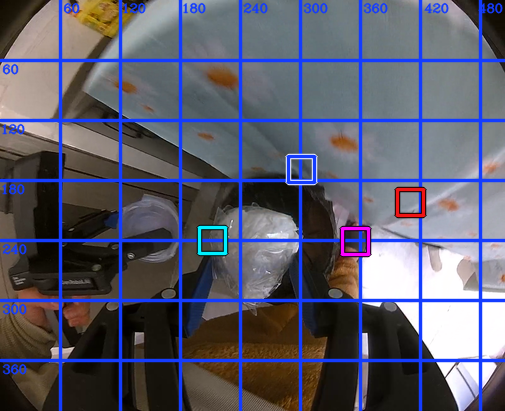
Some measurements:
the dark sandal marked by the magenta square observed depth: 70.9 cm.
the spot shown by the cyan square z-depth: 10.9 cm.
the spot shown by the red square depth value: 16.5 cm.
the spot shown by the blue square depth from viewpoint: 27.3 cm.
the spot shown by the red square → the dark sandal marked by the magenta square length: 61.5 cm.
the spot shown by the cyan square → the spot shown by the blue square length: 20.4 cm.
